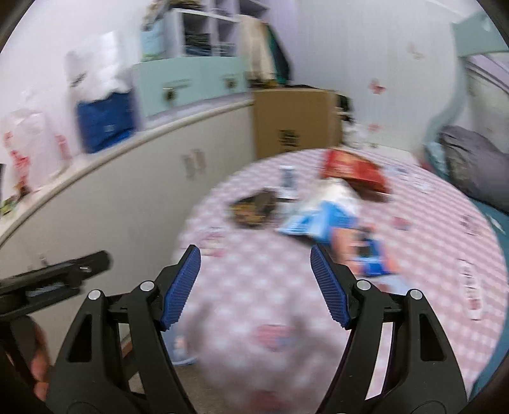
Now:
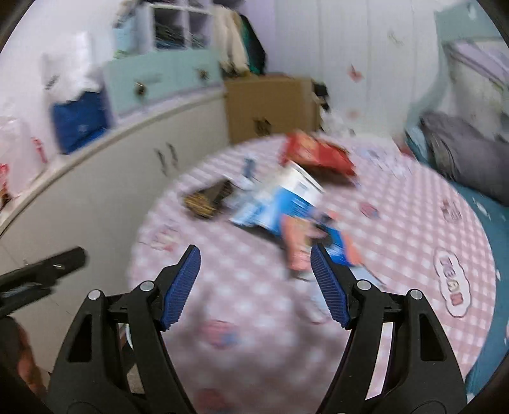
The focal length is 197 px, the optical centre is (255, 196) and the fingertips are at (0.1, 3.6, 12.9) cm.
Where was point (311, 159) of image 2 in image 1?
[348, 174]
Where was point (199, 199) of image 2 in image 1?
[246, 208]
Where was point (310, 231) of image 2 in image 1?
[355, 240]
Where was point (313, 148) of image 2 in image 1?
[350, 164]
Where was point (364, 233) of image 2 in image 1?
[397, 244]
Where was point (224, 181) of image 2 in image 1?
[267, 191]
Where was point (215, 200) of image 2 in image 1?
[264, 209]
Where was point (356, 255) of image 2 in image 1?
[391, 264]
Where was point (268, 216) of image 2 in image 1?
[316, 226]
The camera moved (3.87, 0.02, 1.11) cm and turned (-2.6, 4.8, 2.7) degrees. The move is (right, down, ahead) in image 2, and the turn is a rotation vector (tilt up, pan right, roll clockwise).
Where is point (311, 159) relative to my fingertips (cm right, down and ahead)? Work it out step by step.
Match in image 1: (348, 174)
Lens distortion: too large to triangulate
Estimated depth ≈ 27.4 cm
Right of the camera ≈ 8.1 cm
Down from the camera ≈ -5.4 cm
Offset = (right, down, depth) - fingertips = (8.1, -5.4, 27.4) - (0.1, 3.6, 12.9) = (8.0, -9.0, 14.5) cm
Would closing now pinch that exact spot? no
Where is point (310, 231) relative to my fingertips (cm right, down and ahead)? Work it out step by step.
Match in image 1: (355, 240)
Lens distortion: too large to triangulate
Estimated depth ≈ 18.3 cm
Right of the camera ≈ 5.3 cm
Down from the camera ≈ 3.3 cm
Offset = (right, down, depth) - fingertips = (5.3, 3.3, 18.3) - (0.1, 3.6, 12.9) = (5.2, -0.3, 5.4) cm
Would closing now pinch that exact spot? no
